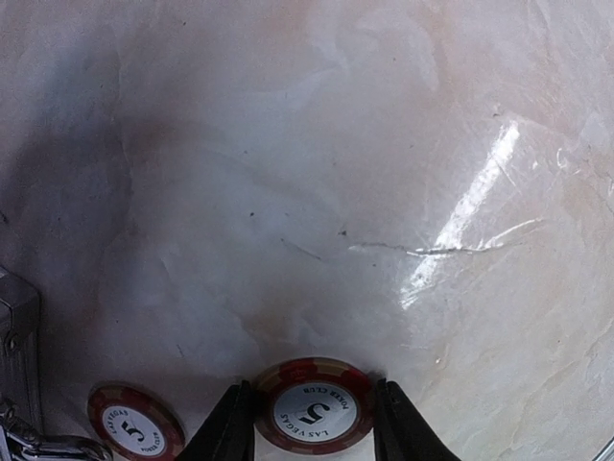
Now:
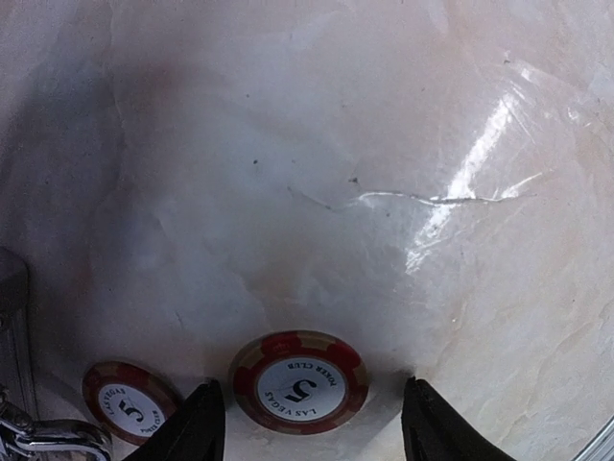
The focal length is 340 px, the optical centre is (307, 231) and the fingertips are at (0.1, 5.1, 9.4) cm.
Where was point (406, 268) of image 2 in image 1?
[391, 314]
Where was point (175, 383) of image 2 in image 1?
[175, 409]
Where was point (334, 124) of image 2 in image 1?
[325, 180]
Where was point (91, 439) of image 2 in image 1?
[94, 455]
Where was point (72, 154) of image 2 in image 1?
[83, 196]
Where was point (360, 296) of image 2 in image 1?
[347, 338]
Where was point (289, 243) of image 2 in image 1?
[282, 289]
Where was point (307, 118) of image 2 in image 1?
[300, 174]
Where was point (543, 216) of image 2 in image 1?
[528, 263]
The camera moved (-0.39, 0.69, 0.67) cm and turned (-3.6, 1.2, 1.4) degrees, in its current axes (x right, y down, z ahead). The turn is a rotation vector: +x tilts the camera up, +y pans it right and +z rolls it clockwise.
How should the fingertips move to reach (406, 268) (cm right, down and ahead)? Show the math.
Same point in image 1: (391, 314)
Lens distortion: small
Corrected for the turn = (391, 314) rotated by (3.6, -1.2, -1.4) degrees = (384, 289)
Parallax in x = 384 - 406 = -22 px
Pixels from centre = 384 - 307 = 77 px
Depth = (focal length * move right - pixels from centre * move ahead) / parallax = (340 * (-0.39) - 77 * 0.67) / (-22) = (-132.6 - 51.59) / (-22) = -184.19 / (-22) = 8.4 cm
Right of the camera = (x - centre x) * depth / focal length = (406 - 307) * 8.4 / 340 = 2.4 cm
Down from the camera = (y - centre y) * depth / focal length = (268 - 231) * 8.4 / 340 = 0.9 cm
From the fingertips = (right, down, depth) - fingertips = (2.4, 0.9, 8.4) - (0.1, 5.1, 9.4) = (2.3, -4.2, -1.0) cm
Is that point where the fingertips would close? no
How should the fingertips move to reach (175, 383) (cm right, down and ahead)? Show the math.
Same point in image 1: (175, 409)
Lens distortion: too large to triangulate
Depth by eye: about 9.4 cm
Right of the camera: about -4.2 cm
Down from the camera: about 4.8 cm
From the fingertips = (right, down, depth) - fingertips = (-4.2, 4.8, 9.4) - (0.1, 5.1, 9.4) = (-4.3, -0.3, 0.0) cm
Is that point where the fingertips would close? maybe
